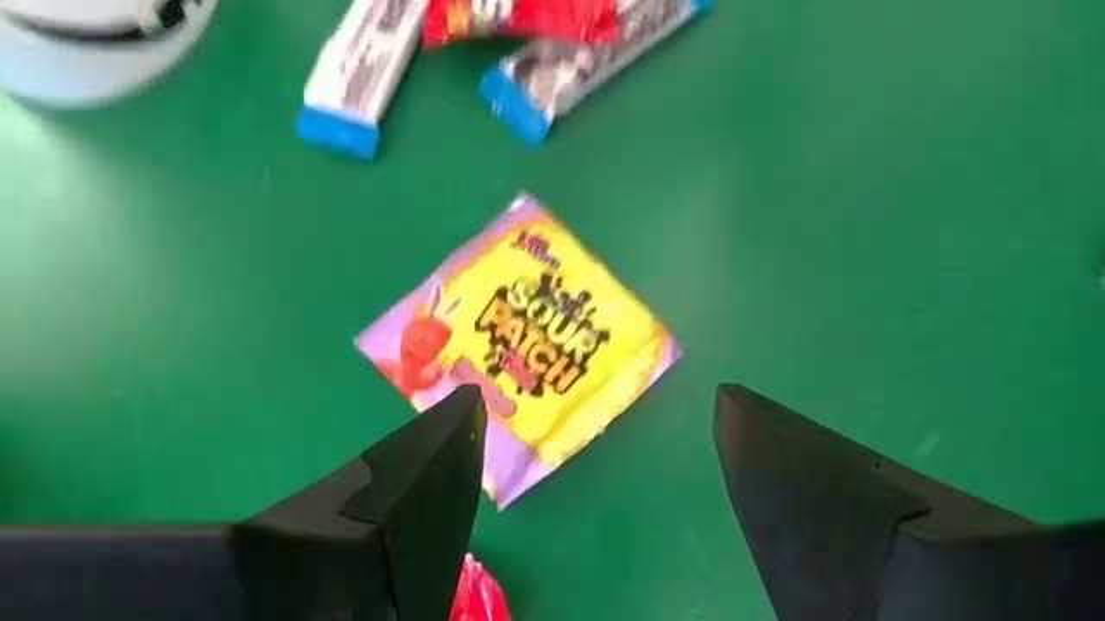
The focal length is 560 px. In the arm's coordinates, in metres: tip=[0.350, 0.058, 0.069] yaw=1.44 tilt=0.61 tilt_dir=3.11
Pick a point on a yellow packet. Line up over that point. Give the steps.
Yellow packet: pixel (517, 344)
Going straight down, the gripper lands at: (605, 431)
Gap right in the picture ≈ -0.028 m
Gap up in the picture ≈ 0.029 m
Picture right, in the arm's axes = (cos(yaw), sin(yaw)) = (cos(1.44), sin(1.44)) = (0.130, 0.991)
Picture up, in the arm's axes = (-sin(yaw), cos(yaw)) = (-0.991, 0.130)
Move = gap right × picture right + gap up × picture up = -0.028 × (0.130, 0.991) + 0.029 × (-0.991, 0.130) = (-0.032, -0.024) m
Goal = tip + move = (0.350, 0.058) + (-0.032, -0.024) = (0.318, 0.034) m
Length of the move = √((-0.032)² + (-0.024)²) = 0.040 m
Already lined up (within 0.02 m)? 0.040 ≥ 0.02, so no
